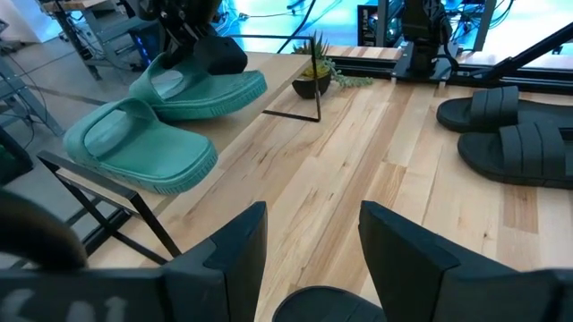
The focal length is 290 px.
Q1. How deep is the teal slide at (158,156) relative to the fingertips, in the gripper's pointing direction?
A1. Estimated 215 millimetres.

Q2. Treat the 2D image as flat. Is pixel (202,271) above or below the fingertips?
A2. In the 2D image, pixel (202,271) is below the fingertips.

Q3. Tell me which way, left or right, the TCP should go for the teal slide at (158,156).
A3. Left, that's it.

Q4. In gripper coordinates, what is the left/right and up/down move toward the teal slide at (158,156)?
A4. It's 160 millimetres to the left and 50 millimetres down.

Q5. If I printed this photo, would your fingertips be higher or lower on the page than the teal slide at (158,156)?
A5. In the photo, the fingertips appear lower than the teal slide at (158,156).

